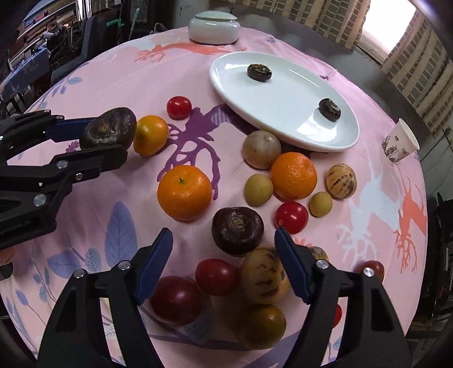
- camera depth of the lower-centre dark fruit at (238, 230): 0.130 meters.
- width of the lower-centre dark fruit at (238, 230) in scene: 0.041 meters.
